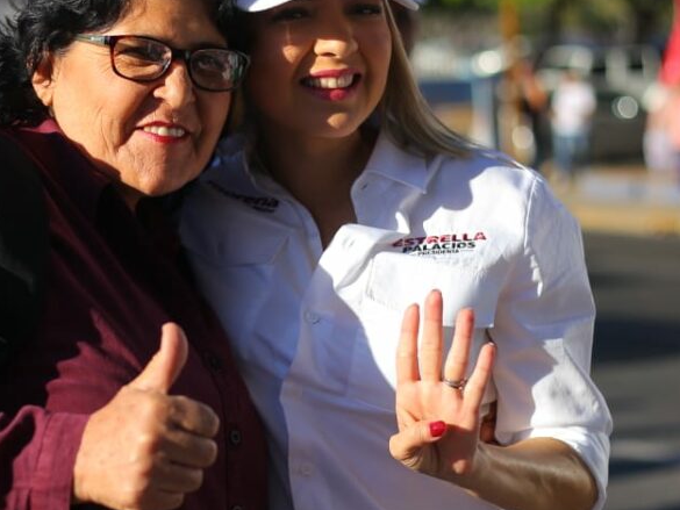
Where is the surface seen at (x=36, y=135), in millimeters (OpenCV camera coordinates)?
(-411, -162, 2179)

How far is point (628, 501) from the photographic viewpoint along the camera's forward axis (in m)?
6.79

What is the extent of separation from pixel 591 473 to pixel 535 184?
1.43 ft

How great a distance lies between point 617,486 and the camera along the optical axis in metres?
7.05

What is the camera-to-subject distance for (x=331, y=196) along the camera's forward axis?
262 cm

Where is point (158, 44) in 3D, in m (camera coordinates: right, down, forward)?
(-0.25, -0.29, 2.19)

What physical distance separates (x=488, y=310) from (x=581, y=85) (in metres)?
23.1

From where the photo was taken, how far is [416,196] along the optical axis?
248 centimetres

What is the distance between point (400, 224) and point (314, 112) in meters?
0.22

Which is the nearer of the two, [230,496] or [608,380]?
[230,496]

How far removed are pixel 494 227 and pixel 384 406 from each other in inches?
12.0

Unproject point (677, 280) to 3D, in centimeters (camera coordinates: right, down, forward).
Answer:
(293, 22, 1435)

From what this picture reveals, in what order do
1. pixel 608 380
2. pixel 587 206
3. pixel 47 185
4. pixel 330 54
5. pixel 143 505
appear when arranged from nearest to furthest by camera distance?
pixel 143 505 < pixel 47 185 < pixel 330 54 < pixel 608 380 < pixel 587 206

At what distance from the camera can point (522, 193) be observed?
2416 mm

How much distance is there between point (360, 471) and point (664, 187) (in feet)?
71.5

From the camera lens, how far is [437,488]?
239 cm

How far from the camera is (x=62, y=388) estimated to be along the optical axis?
198 cm

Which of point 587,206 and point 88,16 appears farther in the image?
point 587,206

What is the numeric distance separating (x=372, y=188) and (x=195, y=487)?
0.80m

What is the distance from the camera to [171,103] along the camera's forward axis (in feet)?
7.22

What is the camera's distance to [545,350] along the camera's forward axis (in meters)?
2.38

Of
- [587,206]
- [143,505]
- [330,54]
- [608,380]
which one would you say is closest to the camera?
[143,505]

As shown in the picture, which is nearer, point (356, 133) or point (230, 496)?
point (230, 496)
